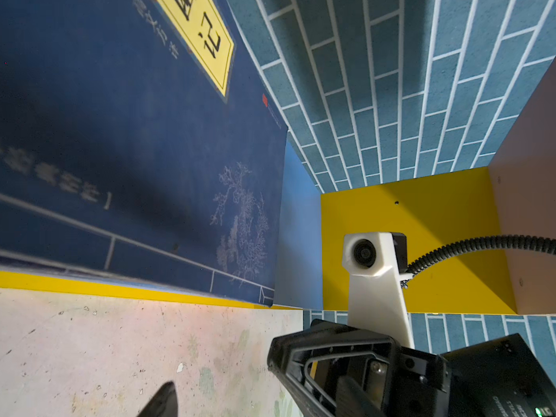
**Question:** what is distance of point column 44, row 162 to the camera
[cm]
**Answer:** The camera sees point column 44, row 162 at a depth of 6.1 cm.

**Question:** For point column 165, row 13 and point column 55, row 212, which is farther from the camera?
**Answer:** Of point column 165, row 13 and point column 55, row 212, the more remote from the camera is point column 165, row 13.

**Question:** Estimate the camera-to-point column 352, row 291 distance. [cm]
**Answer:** Measured from the camera, point column 352, row 291 is 19.1 cm away.

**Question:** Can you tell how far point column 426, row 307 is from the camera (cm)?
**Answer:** Along the camera's viewing axis, point column 426, row 307 is 39.7 cm out.

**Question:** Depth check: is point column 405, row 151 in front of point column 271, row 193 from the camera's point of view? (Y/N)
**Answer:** N

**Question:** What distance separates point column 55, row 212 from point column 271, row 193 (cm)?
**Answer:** From point column 55, row 212 to point column 271, row 193 it is 13.3 cm.

